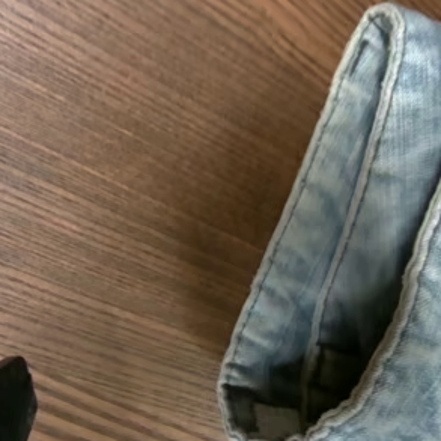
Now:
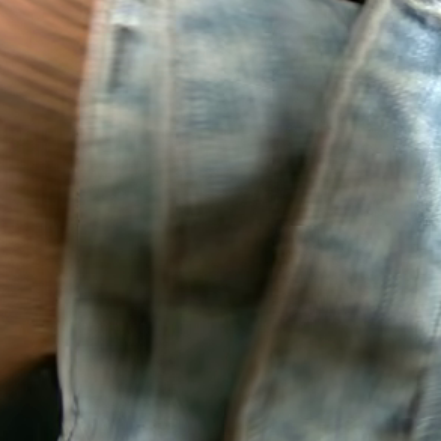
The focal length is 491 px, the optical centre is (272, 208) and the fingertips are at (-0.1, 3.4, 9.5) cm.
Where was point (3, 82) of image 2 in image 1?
[295, 64]
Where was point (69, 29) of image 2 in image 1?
[331, 42]
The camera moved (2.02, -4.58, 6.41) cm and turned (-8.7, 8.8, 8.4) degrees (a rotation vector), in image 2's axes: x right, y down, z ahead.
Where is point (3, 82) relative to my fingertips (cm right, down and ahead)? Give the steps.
Match in image 1: (295, 64)
Lens distortion: small
Corrected for the turn = (295, 64) rotated by (8.7, -8.8, -8.4) degrees = (190, -19)
Parallax in x = 190 − 3 = 187 px
Pixels from centre = 190 − 272 = -82 px
Depth = (focal length × move right − pixels from centre × move ahead) ÷ parallax = (491 × 2.02 − (-82) × 6.41) ÷ 187 = (991.82 − (-525.62)) ÷ 187 = 1517.44 ÷ 187 = 8.1 cm
Right of the camera = (x − centre x) × depth ÷ focal length = (3 − 272) × 8.1 ÷ 491 = -4.4 cm
Down from the camera = (y − centre y) × depth ÷ focal length = (82 − 208) × 8.1 ÷ 491 = -2.1 cm
From the fingertips = (right, down, depth) − fingertips = (-4.4, -2.1, 8.1) − (-0.1, 3.4, 9.5) = (-4.3, -5.5, -1.4) cm
Would closing now pinch that exact spot? no
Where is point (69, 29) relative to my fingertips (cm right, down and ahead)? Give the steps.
Match in image 1: (331, 42)
Lens distortion: small
Corrected for the turn = (331, 42) rotated by (8.7, -8.8, -8.4) degrees = (225, -47)
Parallax in x = 225 − 69 = 156 px
Pixels from centre = 225 − 272 = -47 px
Depth = (focal length × move right − pixels from centre × move ahead) ÷ parallax = (491 × 2.02 − (-47) × 6.41) ÷ 156 = (991.82 − (-301.27)) ÷ 156 = 1293.09 ÷ 156 = 8.3 cm
Right of the camera = (x − centre x) × depth ÷ focal length = (69 − 272) × 8.3 ÷ 491 = -3.4 cm
Down from the camera = (y − centre y) × depth ÷ focal length = (29 − 208) × 8.3 ÷ 491 = -3.0 cm
From the fingertips = (right, down, depth) − fingertips = (-3.4, -3.0, 8.3) − (-0.1, 3.4, 9.5) = (-3.3, -6.4, -1.2) cm
Would closing now pinch that exact spot? no
